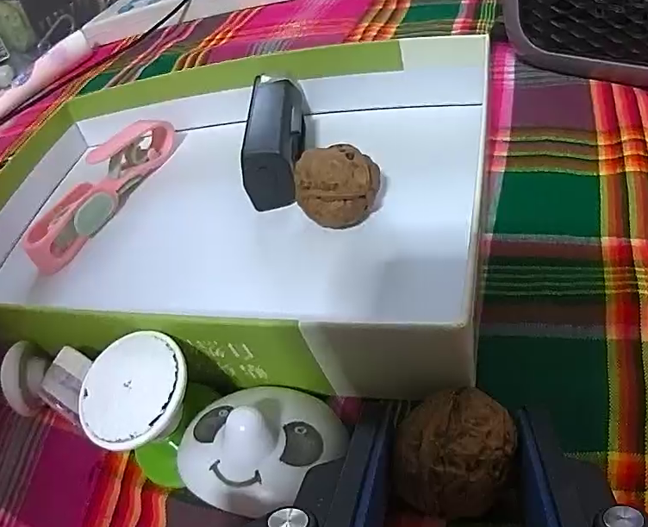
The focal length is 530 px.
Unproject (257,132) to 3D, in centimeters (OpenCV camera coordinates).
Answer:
(-2.7, -5.0, 19.9)

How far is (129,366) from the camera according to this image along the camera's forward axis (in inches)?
5.14

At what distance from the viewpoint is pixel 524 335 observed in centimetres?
13.9

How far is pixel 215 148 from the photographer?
0.824 ft

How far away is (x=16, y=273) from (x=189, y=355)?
15.3 cm

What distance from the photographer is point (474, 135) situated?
0.206m

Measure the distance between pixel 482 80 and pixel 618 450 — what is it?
0.530 ft

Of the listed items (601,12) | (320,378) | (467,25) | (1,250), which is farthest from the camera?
(467,25)

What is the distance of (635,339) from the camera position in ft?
0.418

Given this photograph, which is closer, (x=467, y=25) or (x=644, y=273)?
(x=644, y=273)

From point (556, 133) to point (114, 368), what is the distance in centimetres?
18.3

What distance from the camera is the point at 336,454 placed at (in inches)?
4.66

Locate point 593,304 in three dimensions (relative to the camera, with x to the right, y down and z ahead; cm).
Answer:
(7.7, 1.2, 13.9)

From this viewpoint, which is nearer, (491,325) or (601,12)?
(491,325)

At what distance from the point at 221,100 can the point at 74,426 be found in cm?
16.6

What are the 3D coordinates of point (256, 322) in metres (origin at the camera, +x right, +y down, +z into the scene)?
(-0.016, 0.013, 0.123)

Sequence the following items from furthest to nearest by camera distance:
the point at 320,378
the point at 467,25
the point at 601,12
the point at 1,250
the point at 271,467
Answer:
the point at 467,25 > the point at 1,250 > the point at 601,12 > the point at 320,378 > the point at 271,467

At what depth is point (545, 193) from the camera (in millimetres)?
175

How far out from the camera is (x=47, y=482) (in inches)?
5.97

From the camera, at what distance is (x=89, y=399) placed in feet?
0.417

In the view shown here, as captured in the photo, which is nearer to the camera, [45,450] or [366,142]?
[45,450]

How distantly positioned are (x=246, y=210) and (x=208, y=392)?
84mm
